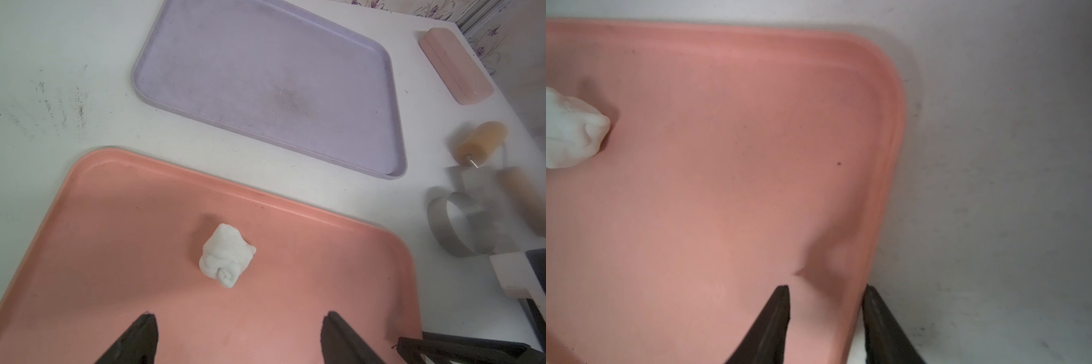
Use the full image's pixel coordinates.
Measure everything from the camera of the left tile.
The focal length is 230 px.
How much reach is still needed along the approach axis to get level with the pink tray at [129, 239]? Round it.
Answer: 0.11 meters along the approach axis.
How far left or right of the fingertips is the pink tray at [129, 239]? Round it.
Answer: For the pink tray at [129, 239]: 0.11 meters to the left.
